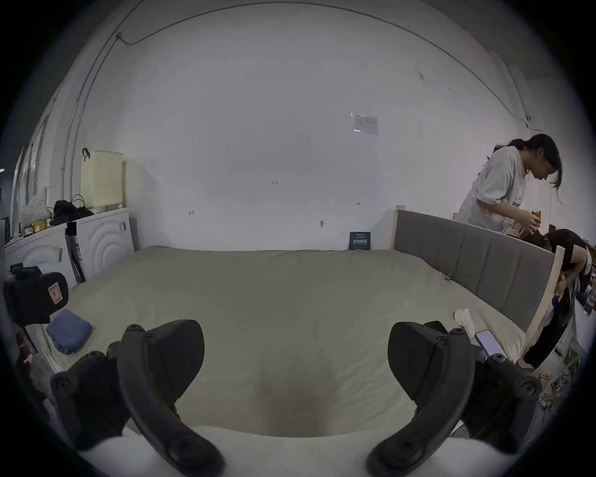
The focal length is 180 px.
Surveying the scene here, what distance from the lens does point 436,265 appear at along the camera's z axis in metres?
0.77

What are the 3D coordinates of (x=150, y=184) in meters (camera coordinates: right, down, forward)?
(-1.201, -0.445, 1.063)

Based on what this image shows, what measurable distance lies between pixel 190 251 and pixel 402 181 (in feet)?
5.66

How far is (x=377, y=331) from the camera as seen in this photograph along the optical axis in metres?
0.45

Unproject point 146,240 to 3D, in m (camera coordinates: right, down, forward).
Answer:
(-1.315, 0.011, 1.164)

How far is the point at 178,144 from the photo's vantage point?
101.7cm

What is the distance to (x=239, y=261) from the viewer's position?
0.99m

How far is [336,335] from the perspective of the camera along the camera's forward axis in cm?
44.8

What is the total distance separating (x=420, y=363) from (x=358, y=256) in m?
1.10

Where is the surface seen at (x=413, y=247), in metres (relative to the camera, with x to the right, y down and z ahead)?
(0.755, 0.053, 0.997)

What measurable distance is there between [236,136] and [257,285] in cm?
101.2

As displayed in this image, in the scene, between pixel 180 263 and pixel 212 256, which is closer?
pixel 180 263

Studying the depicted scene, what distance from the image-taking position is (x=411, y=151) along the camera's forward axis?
1182 mm

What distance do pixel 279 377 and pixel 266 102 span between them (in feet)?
4.85

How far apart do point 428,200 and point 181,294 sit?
188.5 cm

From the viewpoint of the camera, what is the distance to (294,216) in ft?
4.06

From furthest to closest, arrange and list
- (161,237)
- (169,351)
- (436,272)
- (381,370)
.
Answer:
(161,237) > (436,272) > (381,370) > (169,351)

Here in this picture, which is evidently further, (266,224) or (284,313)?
(266,224)

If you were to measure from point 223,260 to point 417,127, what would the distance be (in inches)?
74.37

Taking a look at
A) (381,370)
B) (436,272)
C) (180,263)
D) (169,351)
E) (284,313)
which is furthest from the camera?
(180,263)

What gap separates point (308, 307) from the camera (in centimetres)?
57.8

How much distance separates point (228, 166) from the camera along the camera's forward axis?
1.11m

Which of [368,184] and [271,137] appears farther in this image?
[368,184]
